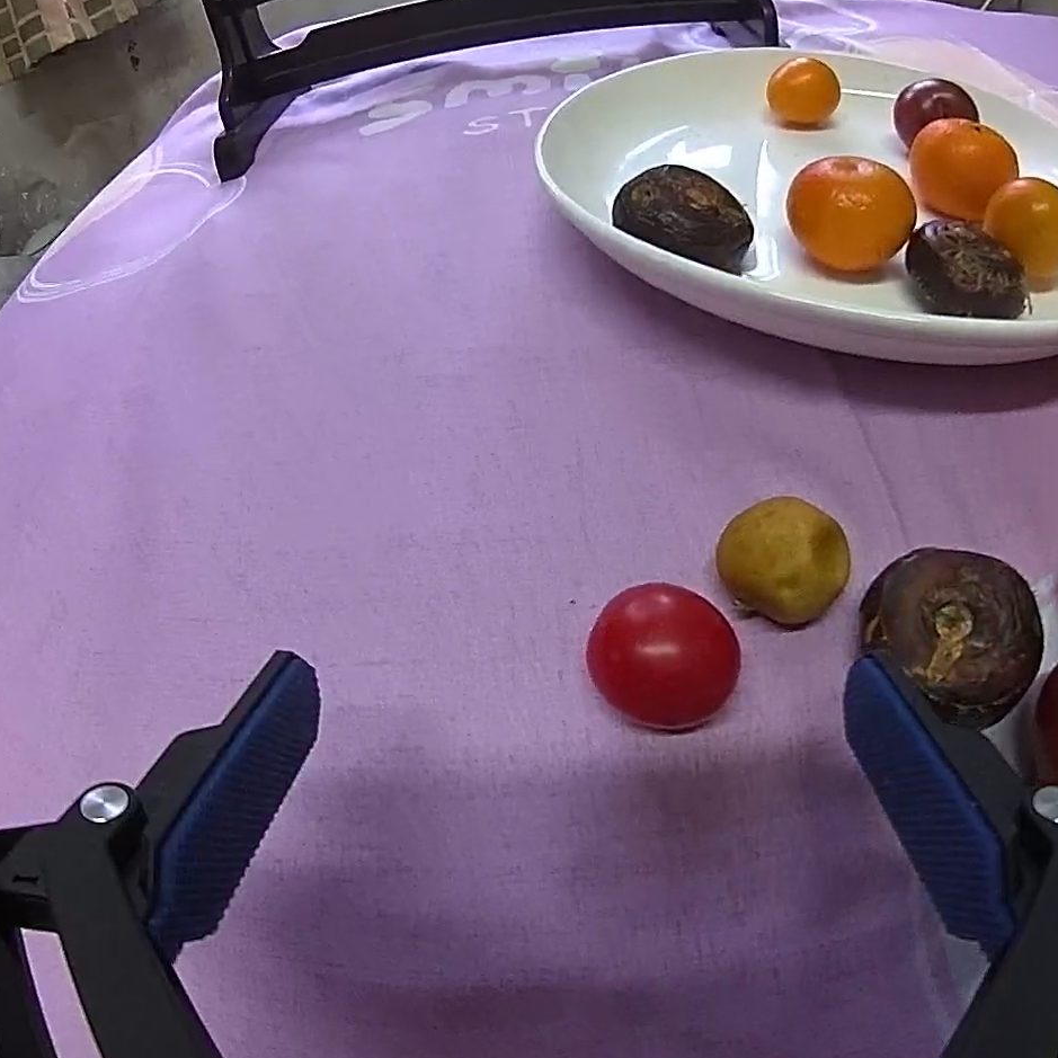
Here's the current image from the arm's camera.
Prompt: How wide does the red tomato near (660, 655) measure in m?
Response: About 0.030 metres.

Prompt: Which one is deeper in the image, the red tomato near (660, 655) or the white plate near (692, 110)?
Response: The white plate.

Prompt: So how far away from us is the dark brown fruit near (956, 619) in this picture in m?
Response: About 0.124 metres.

